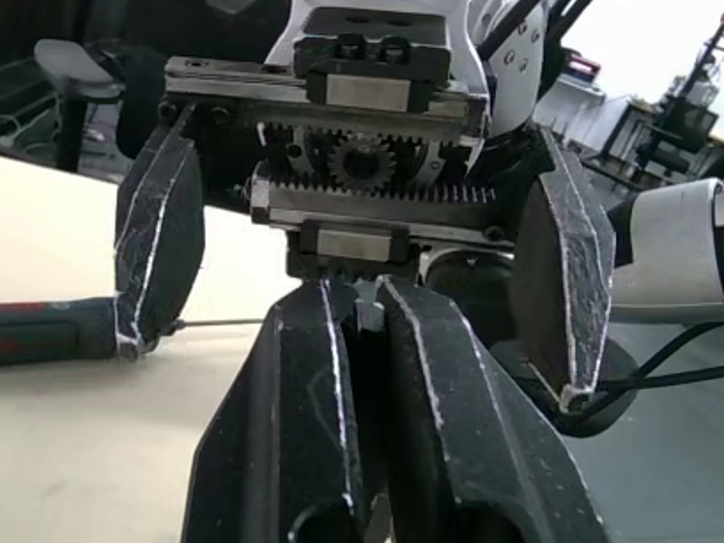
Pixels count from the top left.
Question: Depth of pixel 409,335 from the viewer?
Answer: 3.0 inches

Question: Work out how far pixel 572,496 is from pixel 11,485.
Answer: 13.0 inches

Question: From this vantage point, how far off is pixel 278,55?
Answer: 6.6 inches

